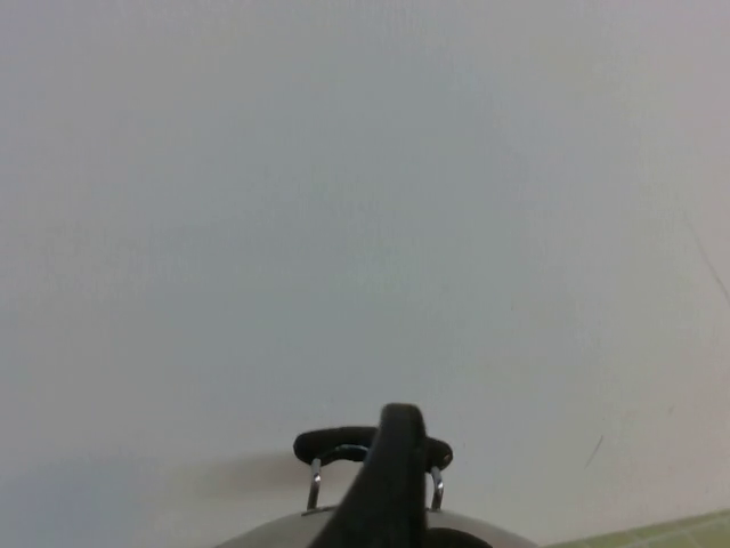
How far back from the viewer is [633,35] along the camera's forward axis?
358 mm

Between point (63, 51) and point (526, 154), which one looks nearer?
point (63, 51)

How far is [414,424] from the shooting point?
0.105 m

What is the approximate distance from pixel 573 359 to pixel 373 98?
0.212 m

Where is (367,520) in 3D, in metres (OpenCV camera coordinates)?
(0.001, 0.026, 0.077)

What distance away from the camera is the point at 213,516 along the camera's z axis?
382mm

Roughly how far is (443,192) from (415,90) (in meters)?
0.054

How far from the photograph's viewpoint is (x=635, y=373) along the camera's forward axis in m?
0.447

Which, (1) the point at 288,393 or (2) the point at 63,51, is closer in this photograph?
(2) the point at 63,51

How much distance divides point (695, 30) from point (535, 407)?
0.233 meters

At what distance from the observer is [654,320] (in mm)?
435

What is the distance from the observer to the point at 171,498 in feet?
1.235

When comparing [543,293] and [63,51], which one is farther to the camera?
[543,293]

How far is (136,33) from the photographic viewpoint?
28.1cm

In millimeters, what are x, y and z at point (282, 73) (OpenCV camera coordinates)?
(-34, -91, 302)

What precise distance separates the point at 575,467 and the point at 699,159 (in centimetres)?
21.3

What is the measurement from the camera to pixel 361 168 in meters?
0.331

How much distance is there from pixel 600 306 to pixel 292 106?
22.6cm

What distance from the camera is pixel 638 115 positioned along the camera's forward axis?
0.379 m

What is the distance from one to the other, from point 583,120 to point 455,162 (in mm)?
77

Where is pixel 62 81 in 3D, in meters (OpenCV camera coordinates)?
(-0.121, -0.081, 0.281)
